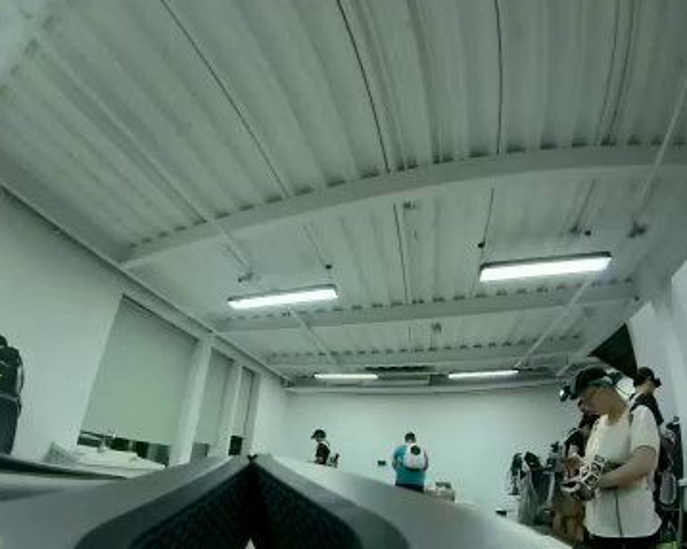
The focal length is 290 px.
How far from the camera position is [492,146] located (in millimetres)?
1774

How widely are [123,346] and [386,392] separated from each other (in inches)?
174.68

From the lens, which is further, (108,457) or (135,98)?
(108,457)

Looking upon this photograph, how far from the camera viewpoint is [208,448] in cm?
363.5

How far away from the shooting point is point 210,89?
137.2 cm

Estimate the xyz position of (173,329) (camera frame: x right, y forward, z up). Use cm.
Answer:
(-225.6, 338.5, -71.6)

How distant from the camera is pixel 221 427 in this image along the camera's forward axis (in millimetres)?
3858

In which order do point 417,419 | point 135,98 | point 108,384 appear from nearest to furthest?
point 135,98, point 108,384, point 417,419

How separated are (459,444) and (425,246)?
399.7 cm

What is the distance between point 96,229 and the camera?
214.1cm

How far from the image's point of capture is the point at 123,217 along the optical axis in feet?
6.863

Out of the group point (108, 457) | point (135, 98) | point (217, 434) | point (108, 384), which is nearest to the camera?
point (135, 98)

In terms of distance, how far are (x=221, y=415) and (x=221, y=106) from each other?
167.99 inches

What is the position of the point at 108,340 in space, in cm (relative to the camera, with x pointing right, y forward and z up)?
(-245.8, 234.5, -66.9)

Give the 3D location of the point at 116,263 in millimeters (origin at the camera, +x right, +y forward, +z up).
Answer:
(-2245, 2330, 170)

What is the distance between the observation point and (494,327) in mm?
3921

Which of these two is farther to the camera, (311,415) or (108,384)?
(311,415)

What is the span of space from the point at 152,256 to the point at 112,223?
0.517 m

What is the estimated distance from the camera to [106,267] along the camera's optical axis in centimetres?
238.8

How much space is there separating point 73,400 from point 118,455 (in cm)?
71.4

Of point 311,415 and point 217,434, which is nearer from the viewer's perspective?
point 217,434

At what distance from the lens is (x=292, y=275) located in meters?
2.941

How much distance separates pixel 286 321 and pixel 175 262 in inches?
64.01
